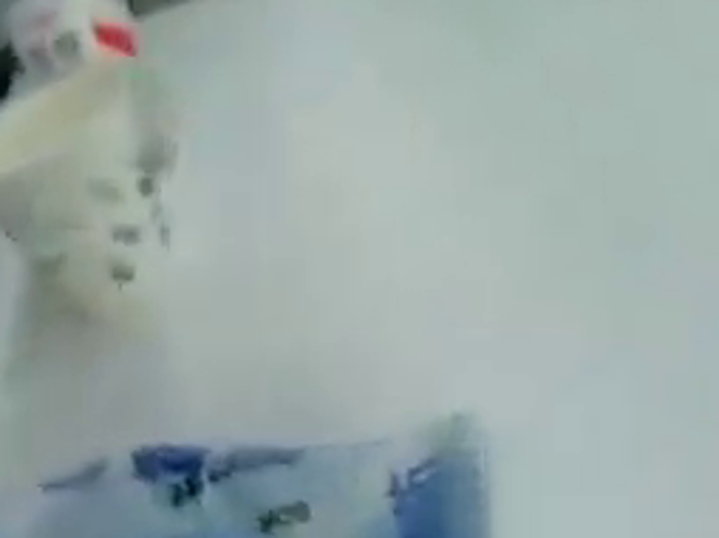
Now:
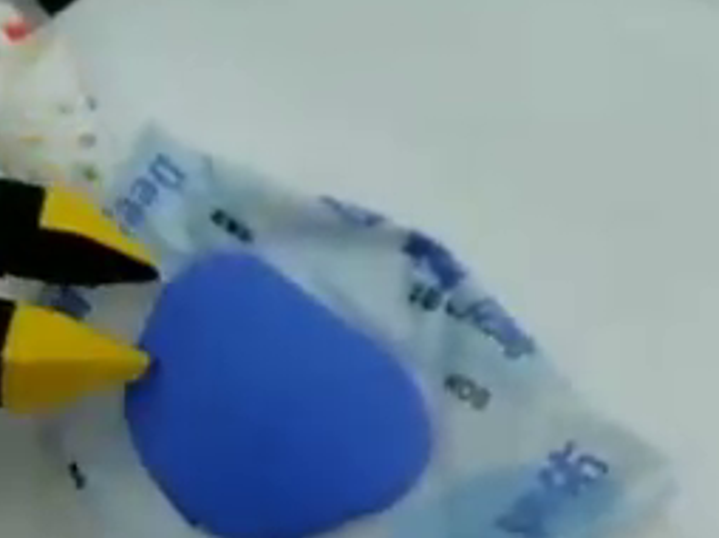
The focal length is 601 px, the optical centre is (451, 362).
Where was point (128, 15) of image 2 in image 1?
[279, 35]
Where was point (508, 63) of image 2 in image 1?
[659, 346]
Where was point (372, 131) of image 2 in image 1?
[462, 379]
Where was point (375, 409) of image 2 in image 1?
out of view
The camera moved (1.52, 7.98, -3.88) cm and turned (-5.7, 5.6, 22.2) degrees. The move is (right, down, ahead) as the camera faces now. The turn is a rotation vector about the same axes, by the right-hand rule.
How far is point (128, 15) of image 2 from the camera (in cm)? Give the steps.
Match in image 1: (279, 35)
Lens distortion: too large to triangulate
Depth ≈ 36.8 cm
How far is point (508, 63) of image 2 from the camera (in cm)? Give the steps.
Match in image 1: (659, 346)
Lens distortion: too large to triangulate
Depth ≈ 22.8 cm
